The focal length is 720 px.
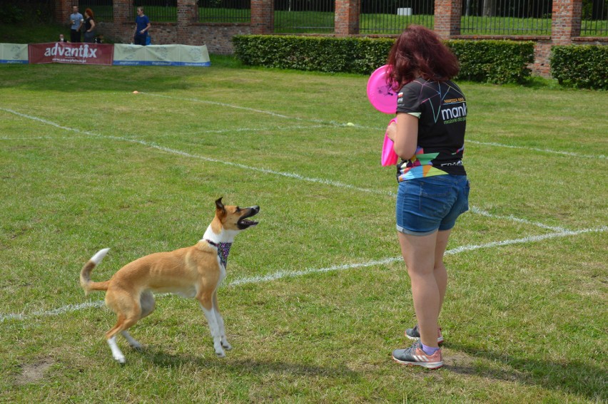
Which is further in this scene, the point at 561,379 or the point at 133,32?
the point at 133,32

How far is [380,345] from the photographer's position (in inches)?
201

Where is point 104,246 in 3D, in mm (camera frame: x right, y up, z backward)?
(-2012, -453, -7219)

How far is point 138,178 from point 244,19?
1098 inches

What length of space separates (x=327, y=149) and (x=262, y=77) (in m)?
15.0

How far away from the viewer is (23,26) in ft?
129

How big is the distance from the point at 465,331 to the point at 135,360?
7.89 feet

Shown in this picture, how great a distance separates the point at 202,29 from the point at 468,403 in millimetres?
34664

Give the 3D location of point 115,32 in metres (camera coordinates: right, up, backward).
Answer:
(-10.31, 9.31, -39.25)

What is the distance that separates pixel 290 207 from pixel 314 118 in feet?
29.8

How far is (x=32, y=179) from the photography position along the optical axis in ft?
33.6

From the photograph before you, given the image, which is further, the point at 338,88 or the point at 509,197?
the point at 338,88

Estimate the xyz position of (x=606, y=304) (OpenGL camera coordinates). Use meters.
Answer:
(2.49, -0.85, -5.89)

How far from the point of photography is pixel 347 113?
18625mm

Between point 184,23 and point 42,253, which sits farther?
point 184,23

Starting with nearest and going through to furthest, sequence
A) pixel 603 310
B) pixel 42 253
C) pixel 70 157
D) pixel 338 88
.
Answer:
pixel 603 310 < pixel 42 253 < pixel 70 157 < pixel 338 88

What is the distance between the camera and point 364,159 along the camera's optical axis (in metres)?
12.4

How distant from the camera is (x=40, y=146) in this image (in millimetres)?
12969

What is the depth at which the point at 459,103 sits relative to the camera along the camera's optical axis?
175 inches

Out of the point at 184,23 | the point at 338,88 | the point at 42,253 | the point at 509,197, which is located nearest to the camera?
the point at 42,253

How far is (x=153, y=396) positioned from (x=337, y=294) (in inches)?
85.2

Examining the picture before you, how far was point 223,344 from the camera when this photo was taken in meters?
4.91

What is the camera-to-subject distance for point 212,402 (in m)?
4.23
